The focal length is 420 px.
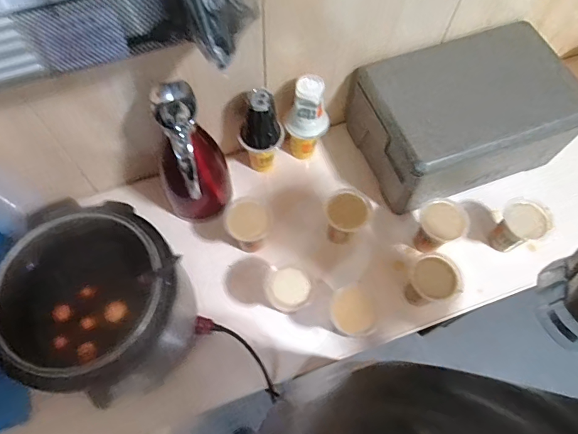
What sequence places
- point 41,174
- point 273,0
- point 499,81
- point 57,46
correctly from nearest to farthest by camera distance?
point 57,46 < point 273,0 < point 41,174 < point 499,81

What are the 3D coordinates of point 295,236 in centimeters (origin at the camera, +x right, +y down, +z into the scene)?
(1.4, 4.4, 96.0)

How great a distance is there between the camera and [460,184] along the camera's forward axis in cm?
87.7

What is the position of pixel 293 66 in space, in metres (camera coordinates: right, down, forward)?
(0.008, -0.287, 0.801)

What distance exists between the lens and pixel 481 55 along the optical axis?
38.88 inches

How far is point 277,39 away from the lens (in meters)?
0.733

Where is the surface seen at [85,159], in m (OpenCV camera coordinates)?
(-0.402, -0.114, 0.821)

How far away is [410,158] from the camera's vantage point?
79.5 centimetres

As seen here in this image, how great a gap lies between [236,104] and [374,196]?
0.421 meters

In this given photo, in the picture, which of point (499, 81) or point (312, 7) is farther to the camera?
point (499, 81)

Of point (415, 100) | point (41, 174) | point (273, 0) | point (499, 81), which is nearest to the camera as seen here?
point (273, 0)

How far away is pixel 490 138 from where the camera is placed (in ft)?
2.587

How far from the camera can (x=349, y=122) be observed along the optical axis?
984 millimetres

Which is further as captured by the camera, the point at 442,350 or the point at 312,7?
the point at 442,350

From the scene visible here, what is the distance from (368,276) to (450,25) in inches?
21.65

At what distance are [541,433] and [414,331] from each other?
1.795 feet

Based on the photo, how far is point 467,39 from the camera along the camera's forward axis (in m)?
0.979

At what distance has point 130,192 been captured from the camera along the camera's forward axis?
0.920 meters

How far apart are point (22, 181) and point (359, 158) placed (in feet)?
2.349

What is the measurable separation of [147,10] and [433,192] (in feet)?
2.067

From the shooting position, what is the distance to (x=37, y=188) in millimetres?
771

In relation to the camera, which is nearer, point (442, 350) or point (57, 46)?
point (57, 46)

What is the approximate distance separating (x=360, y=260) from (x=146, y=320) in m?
0.475
